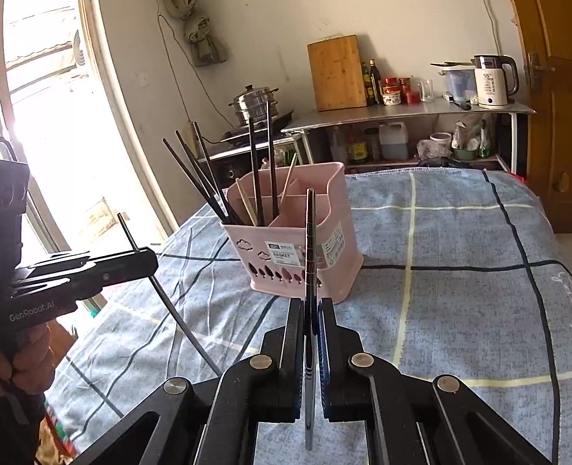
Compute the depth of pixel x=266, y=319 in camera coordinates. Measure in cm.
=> around 32.6 cm
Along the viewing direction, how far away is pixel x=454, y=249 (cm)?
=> around 31.5 cm
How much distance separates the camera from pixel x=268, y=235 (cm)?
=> around 30.4 cm
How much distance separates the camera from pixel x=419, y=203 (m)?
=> around 0.440 m
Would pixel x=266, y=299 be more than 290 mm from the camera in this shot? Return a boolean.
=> true
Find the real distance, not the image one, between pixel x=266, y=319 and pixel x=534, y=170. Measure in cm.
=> around 143.5 cm
